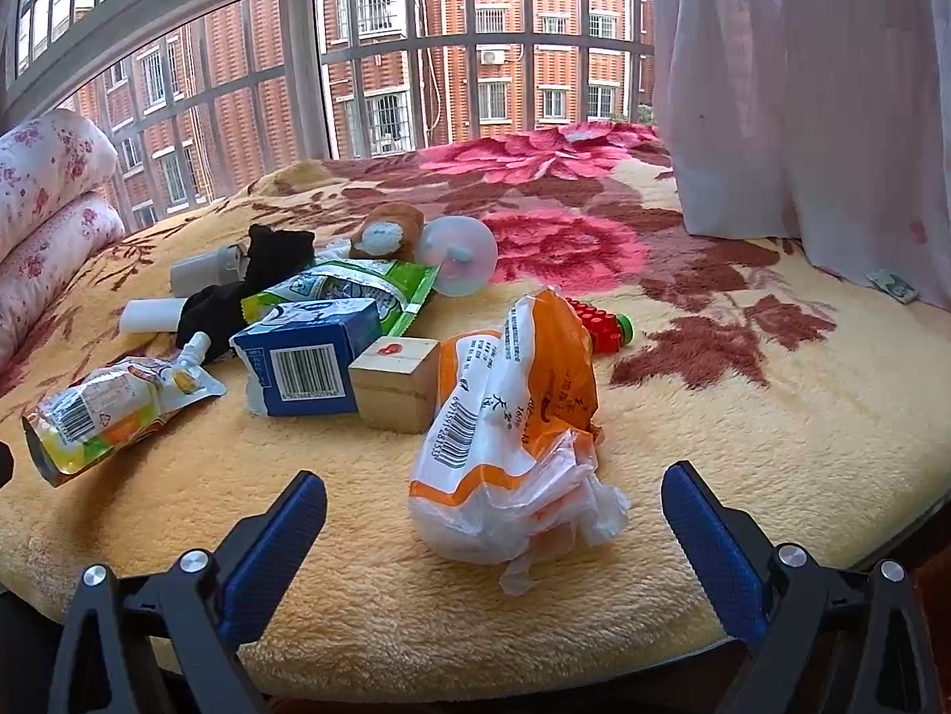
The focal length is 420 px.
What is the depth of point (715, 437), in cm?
17.2
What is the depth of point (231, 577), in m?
0.061
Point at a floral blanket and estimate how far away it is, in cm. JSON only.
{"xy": [829, 408], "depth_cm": 17.8}
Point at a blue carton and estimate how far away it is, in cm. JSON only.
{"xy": [300, 349], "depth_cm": 19.5}
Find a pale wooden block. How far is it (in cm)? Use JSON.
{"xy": [394, 377], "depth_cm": 18.7}
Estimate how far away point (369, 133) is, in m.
0.717
